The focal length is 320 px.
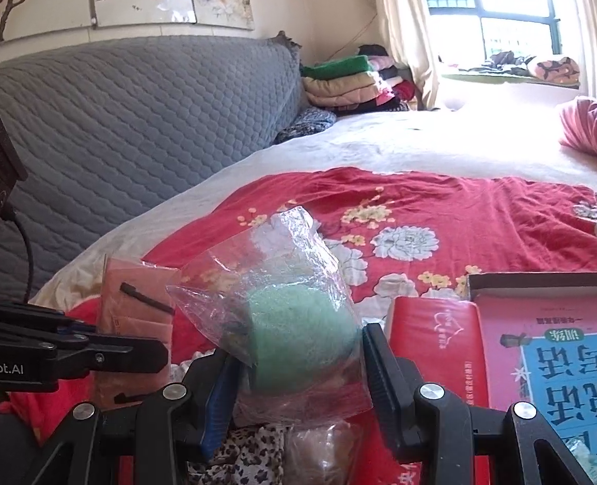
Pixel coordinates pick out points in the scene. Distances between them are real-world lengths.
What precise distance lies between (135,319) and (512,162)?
0.90 meters

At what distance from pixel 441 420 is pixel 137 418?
7.5 centimetres

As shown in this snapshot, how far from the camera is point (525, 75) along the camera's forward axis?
6.825ft

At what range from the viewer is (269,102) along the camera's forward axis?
1472 millimetres

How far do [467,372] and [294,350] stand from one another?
13.3 cm

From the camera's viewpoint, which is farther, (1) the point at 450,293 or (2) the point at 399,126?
(2) the point at 399,126

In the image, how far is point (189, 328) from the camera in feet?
1.21

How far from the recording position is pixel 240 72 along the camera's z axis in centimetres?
129.3

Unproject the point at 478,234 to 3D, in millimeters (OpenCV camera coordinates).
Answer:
(280, -14, 442)

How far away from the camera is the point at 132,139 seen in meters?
0.81

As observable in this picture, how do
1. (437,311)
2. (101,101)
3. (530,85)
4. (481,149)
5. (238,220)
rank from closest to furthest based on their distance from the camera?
(437,311), (238,220), (101,101), (481,149), (530,85)

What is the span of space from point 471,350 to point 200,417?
0.564 feet

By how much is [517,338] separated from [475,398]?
161mm

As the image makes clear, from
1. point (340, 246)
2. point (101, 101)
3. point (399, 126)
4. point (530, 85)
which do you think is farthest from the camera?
point (530, 85)

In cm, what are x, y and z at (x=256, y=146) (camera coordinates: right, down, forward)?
(-18.6, -41.9, 135.2)

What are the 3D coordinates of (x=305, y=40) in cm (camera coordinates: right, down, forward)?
(5.0, -176.7, 238.4)

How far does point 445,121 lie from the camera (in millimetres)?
1303

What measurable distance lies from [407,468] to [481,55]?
149.20 inches

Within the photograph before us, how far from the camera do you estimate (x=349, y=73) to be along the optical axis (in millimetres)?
1773

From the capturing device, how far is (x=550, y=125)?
1053 millimetres

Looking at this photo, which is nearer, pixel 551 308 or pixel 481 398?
pixel 481 398

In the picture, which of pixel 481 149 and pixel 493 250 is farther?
pixel 481 149

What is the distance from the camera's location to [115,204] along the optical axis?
0.75 m
